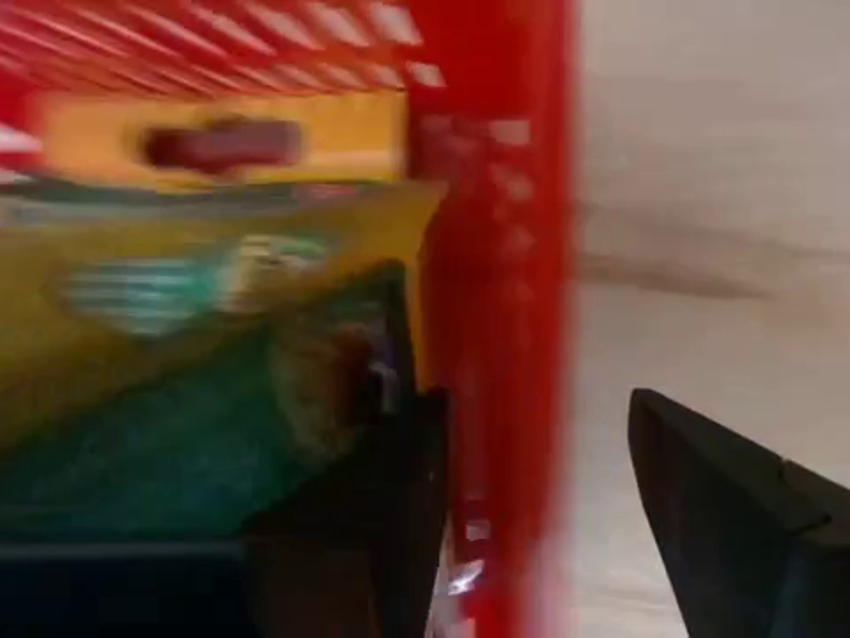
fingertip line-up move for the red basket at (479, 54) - 0.5 inches to the left; 2.5 inches up
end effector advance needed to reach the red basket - 1.1 inches
